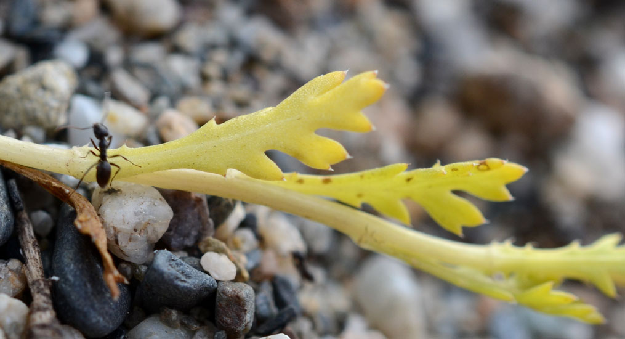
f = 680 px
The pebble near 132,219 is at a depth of 5.1 centimeters.
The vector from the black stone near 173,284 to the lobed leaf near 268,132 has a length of 1.3 centimeters.
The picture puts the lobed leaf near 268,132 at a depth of 5.1 centimeters.
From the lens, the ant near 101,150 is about 5.0 centimeters away.
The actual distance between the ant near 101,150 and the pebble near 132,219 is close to 0.6 centimeters.
